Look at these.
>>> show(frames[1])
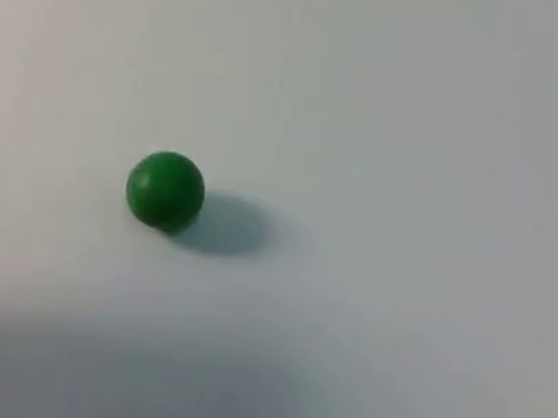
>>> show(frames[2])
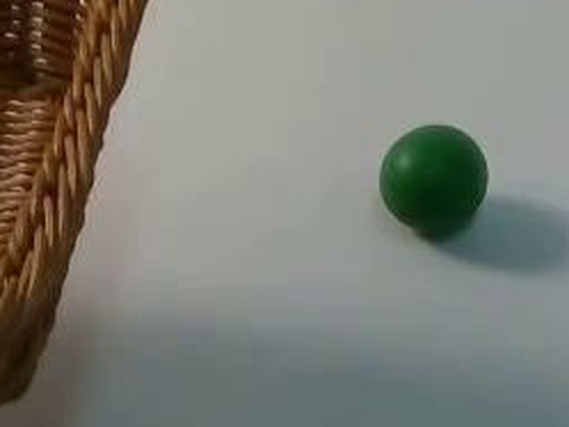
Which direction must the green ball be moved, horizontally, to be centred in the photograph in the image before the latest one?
right
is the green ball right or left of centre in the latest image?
right
